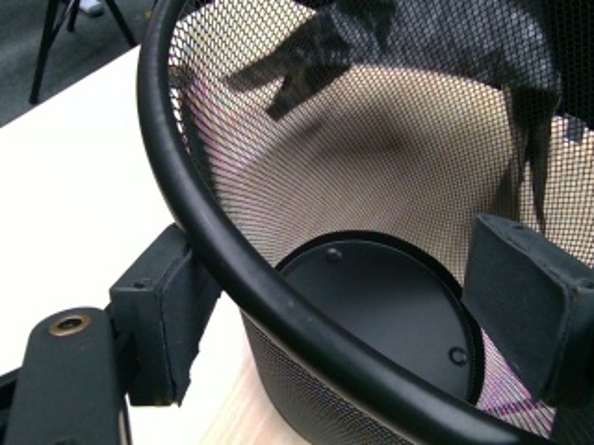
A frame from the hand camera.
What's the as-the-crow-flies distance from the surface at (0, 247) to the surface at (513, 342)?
0.421 m
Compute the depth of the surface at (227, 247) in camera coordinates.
0.075 m
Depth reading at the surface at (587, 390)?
0.070 m
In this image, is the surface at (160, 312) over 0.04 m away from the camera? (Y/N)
Y
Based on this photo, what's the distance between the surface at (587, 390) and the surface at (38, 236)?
0.420 m
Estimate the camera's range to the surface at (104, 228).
0.382 m
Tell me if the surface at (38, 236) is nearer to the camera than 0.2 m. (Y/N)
N
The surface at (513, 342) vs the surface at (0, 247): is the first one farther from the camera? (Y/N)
N
